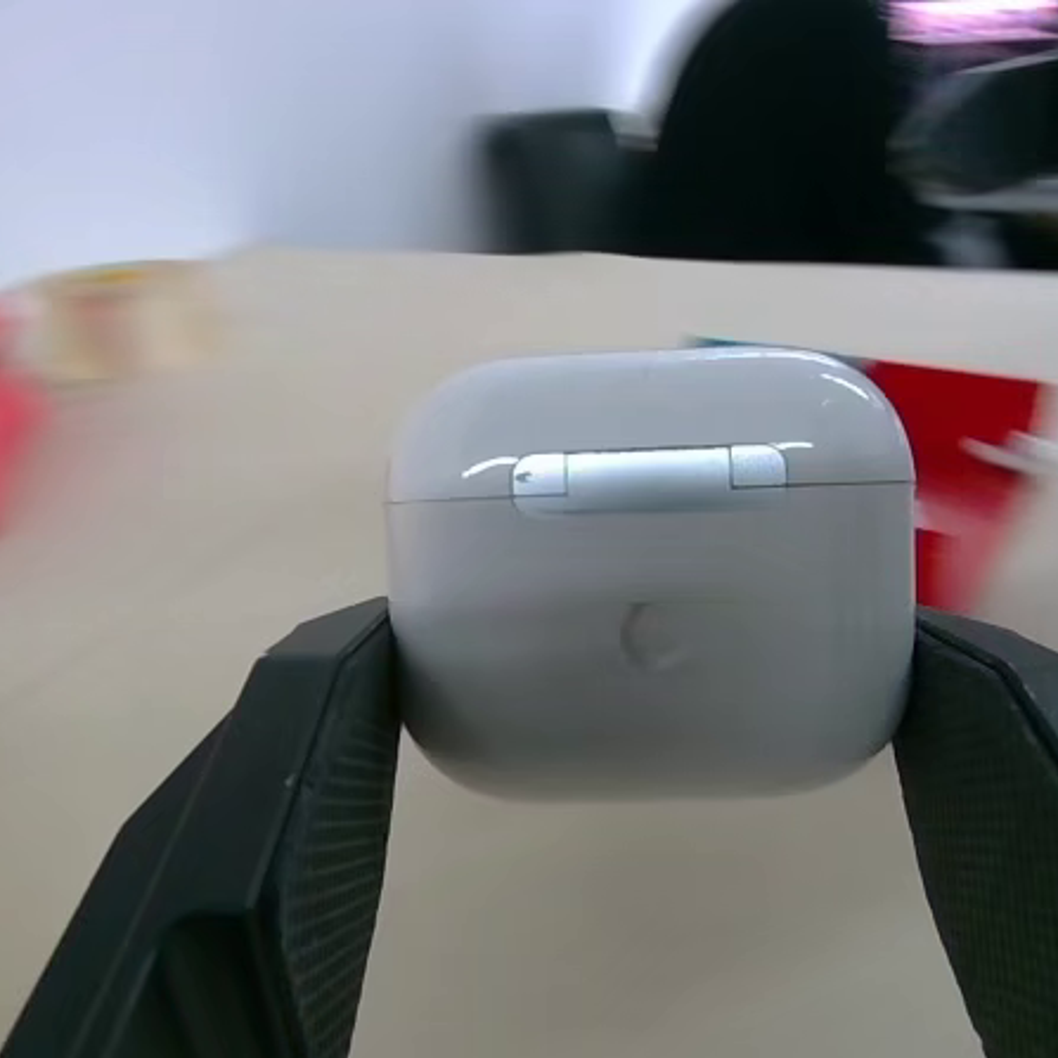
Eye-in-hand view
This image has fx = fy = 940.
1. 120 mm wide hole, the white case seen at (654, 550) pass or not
yes
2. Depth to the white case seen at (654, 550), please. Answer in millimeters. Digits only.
85
